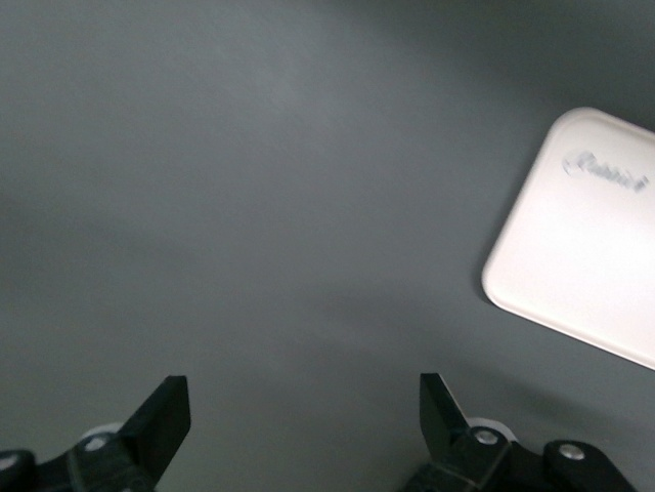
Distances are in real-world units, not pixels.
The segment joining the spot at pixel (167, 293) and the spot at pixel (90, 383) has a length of 16.1 cm.
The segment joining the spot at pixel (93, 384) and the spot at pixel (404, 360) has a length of 38.6 cm.
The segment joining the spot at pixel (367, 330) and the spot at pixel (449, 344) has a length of 9.5 cm.
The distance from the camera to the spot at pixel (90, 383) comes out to 49.3 cm.
